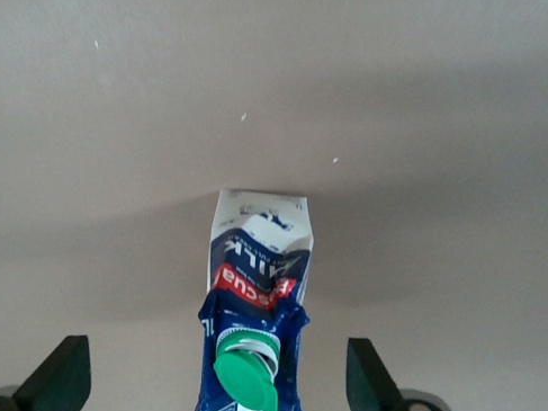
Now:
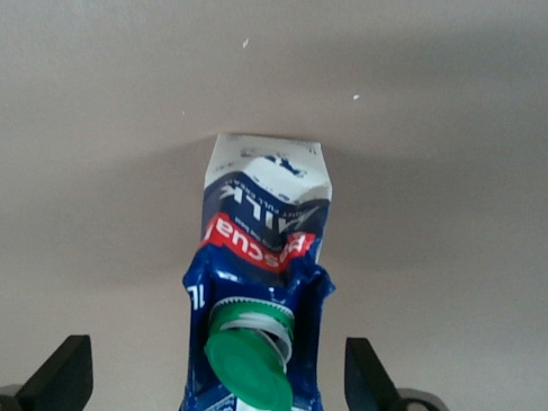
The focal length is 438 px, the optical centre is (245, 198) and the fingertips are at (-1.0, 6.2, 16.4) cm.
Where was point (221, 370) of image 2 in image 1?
[226, 382]
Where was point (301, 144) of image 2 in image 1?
[289, 200]
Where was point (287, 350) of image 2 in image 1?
[275, 367]
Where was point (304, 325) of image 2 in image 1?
[287, 349]
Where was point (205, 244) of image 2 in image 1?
[214, 288]
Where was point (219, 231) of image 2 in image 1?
[225, 278]
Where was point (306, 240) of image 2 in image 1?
[289, 284]
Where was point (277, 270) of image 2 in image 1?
[267, 307]
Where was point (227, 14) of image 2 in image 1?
[229, 93]
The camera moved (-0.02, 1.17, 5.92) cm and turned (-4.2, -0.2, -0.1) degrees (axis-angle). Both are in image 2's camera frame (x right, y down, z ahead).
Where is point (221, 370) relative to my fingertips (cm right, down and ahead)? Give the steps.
In image 1: (226, 382)
Lens distortion: small, but the parallax is too slight for a reliable depth
Depth ~ 14.7 cm
Right of the camera = (x - centre x) * depth / focal length = (221 - 245) * 14.7 / 438 = -0.8 cm
Down from the camera = (y - centre y) * depth / focal length = (370 - 198) * 14.7 / 438 = 5.8 cm
Offset = (right, down, depth) - fingertips = (-0.8, 5.8, 14.7) - (-1.0, 6.2, 16.4) = (0.2, -0.4, -1.7) cm
Between the fingers? yes
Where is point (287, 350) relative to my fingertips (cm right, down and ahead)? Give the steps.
In image 1: (275, 367)
Lens distortion: small
With the camera's turn undone = (275, 367) rotated by (4.2, 0.2, 0.1) degrees = (276, 331)
Disparity in y = 331 - 350 = -19 px
Pixels from centre = 331 - 198 = 133 px
Depth = (focal length * move down - pixels from centre * move ahead) / disparity = (438 * 1.17 - 133 * 5.92) / (-19) = (512.46 - 787.36) / (-19) = -274.9 / (-19) = 14.5 cm
Right of the camera = (x - centre x) * depth / focal length = (287 - 245) * 14.5 / 438 = 1.4 cm
Down from the camera = (y - centre y) * depth / focal length = (350 - 198) * 14.5 / 438 = 5.0 cm
Offset = (right, down, depth) - fingertips = (1.4, 5.0, 14.5) - (-1.0, 6.2, 16.4) = (2.4, -1.2, -1.9) cm
Between the fingers? maybe
